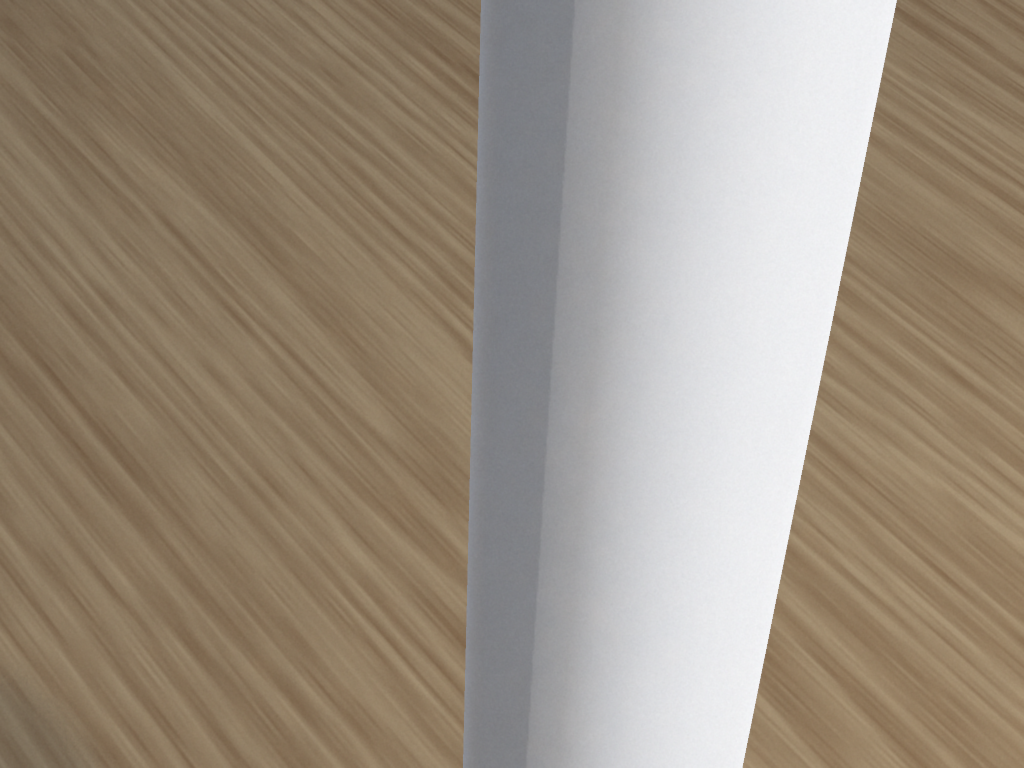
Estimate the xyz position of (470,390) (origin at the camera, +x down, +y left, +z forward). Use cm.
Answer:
(0.3, 1.9, 85.5)

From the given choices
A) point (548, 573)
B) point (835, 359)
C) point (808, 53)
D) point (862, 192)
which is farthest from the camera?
point (862, 192)

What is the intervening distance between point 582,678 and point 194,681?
0.520 m

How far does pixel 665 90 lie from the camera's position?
0.188 metres

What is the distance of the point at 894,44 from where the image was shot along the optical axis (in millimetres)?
1022

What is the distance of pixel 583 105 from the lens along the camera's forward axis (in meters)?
0.193

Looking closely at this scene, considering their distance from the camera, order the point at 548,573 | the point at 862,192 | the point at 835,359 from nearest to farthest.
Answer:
the point at 548,573 → the point at 835,359 → the point at 862,192

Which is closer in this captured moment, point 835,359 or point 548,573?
point 548,573

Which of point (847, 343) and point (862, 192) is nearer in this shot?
point (847, 343)

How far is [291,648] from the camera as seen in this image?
0.762 meters

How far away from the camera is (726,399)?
219 mm

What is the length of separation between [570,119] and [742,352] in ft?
0.123

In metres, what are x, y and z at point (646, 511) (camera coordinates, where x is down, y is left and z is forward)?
(0.016, -0.017, 0.231)

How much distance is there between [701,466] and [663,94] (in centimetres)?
5.5

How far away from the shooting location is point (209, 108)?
3.219ft

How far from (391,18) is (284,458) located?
315 mm

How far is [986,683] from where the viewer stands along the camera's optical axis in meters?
0.755

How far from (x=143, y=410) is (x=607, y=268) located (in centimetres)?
66.3

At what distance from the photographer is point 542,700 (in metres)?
0.263

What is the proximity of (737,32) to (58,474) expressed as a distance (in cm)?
67.9

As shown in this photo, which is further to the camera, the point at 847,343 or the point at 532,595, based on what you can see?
the point at 847,343

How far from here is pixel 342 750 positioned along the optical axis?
0.731 meters

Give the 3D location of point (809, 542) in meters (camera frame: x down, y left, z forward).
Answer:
(0.068, -0.128, 0.800)
